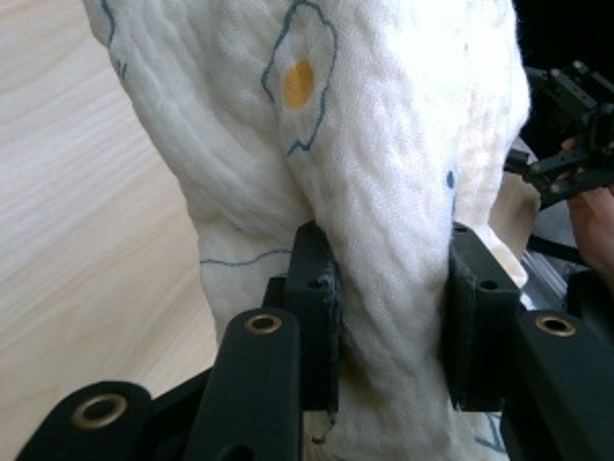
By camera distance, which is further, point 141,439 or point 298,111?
point 298,111

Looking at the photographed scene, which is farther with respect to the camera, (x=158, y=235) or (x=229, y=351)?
(x=158, y=235)

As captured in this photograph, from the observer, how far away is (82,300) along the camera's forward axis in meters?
0.24

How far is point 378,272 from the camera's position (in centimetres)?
8.3

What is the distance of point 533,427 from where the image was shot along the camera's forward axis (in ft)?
0.22

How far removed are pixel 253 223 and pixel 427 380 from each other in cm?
5.2

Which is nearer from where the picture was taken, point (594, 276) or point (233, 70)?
point (233, 70)

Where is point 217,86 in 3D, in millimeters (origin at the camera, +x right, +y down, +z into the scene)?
(-19, -30, 95)

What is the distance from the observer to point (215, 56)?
93mm

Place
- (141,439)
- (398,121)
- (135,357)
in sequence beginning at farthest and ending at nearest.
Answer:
1. (135,357)
2. (398,121)
3. (141,439)

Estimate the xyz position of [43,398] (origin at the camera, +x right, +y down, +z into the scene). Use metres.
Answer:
(-0.123, 0.079, 0.217)

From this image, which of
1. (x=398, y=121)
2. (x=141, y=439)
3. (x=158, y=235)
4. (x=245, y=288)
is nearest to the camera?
(x=141, y=439)

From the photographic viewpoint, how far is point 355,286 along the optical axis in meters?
0.09

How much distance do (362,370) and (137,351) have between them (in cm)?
18.7

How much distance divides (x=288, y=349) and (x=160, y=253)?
214 millimetres

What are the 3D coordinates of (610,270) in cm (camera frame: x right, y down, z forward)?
(28.4, 3.7, 39.0)

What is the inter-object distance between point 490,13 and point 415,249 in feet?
0.18

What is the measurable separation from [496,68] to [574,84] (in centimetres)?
33.1

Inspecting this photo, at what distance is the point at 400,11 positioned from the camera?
77 millimetres

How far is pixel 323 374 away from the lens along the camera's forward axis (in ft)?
0.27

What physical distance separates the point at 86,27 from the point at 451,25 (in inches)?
10.77

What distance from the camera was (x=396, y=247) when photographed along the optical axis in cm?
8.3

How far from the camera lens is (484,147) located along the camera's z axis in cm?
10.8
